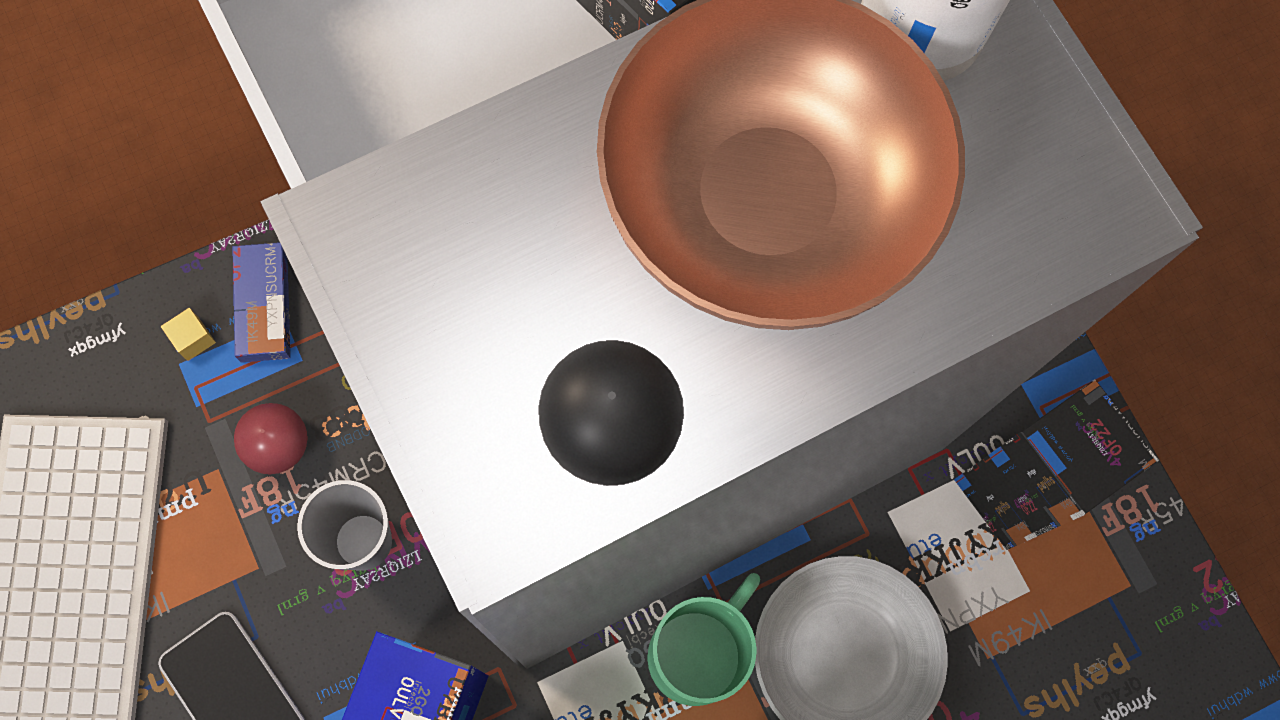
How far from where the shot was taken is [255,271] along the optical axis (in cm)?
115.7

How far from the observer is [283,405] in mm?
1114

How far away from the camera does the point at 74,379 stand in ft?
3.772

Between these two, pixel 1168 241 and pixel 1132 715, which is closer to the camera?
pixel 1168 241

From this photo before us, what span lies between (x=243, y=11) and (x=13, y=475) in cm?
51.5

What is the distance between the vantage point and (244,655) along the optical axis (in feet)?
3.568

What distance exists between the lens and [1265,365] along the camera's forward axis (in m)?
1.925

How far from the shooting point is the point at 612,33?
788 millimetres

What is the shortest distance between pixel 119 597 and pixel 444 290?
586 millimetres

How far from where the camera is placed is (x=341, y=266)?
64.8 centimetres

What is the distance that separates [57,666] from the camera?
1.075 meters

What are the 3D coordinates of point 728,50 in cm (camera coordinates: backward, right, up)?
(-65.9, 4.2, 14.7)

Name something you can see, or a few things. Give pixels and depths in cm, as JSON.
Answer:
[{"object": "ball", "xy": [611, 413], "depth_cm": 56.9}]

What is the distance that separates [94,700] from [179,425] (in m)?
0.225

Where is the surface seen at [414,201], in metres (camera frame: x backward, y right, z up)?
(-0.658, -0.107, 0.075)

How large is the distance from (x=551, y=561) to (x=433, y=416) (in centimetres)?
8.6

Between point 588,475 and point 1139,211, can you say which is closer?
point 588,475
